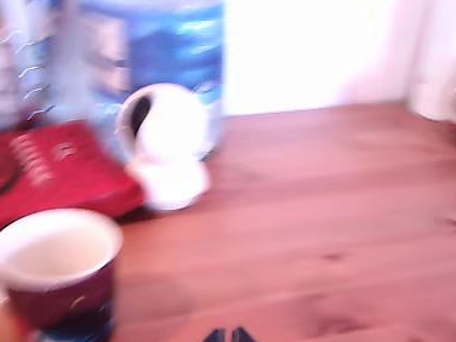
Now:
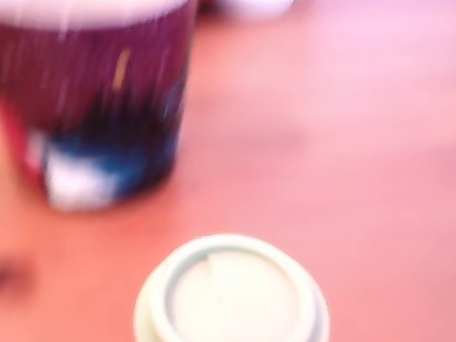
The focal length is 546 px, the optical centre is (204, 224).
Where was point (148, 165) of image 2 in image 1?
[94, 338]
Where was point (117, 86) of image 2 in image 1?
[74, 306]
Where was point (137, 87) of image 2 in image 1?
[85, 305]
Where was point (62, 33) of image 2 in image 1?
[49, 290]
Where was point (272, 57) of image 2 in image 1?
[175, 244]
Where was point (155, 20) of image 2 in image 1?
[93, 277]
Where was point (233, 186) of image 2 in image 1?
[144, 341]
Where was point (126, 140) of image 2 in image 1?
[81, 327]
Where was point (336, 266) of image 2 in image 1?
out of view
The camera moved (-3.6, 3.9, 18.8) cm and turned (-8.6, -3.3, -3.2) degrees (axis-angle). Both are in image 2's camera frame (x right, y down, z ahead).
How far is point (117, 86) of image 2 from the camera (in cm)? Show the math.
In image 1: (74, 306)
Lens distortion: small
Without the rotation = (74, 306) rotated by (8.6, 3.3, 3.2) degrees = (106, 217)
Shift in y = 217 - 86 = 131 px
Pixels from centre = 217 - 224 = -7 px
Depth = (focal length * move down - pixels from centre * move ahead) / shift = (546 * 3.9 - (-7) * 18.8) / 131 = (2129.4 - (-131.6)) / 131 = 2261 / 131 = 17.3 cm
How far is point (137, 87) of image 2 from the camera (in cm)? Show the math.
In image 1: (85, 305)
Lens distortion: small
Without the rotation = (85, 305) rotated by (8.6, 3.3, 3.2) degrees = (117, 216)
Shift in y = 216 - 87 = 129 px
Pixels from centre = 216 - 224 = -8 px
Depth = (focal length * move down - pixels from centre * move ahead) / shift = (546 * 3.9 - (-8) * 18.8) / 129 = (2129.4 - (-150.4)) / 129 = 2279.8 / 129 = 17.7 cm
